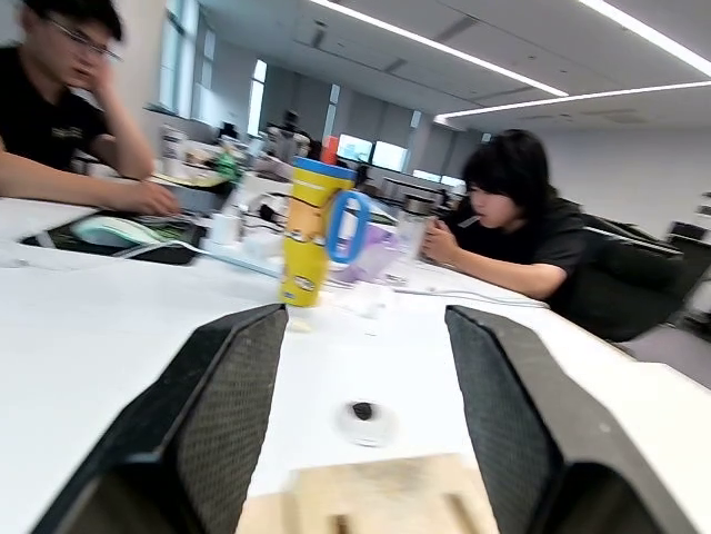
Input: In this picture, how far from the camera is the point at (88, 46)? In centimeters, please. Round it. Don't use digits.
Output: Eighty-two centimetres
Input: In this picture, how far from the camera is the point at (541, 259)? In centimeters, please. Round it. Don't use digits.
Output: Ninety-four centimetres
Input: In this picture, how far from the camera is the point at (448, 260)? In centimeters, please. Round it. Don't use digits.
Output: Ninety-seven centimetres
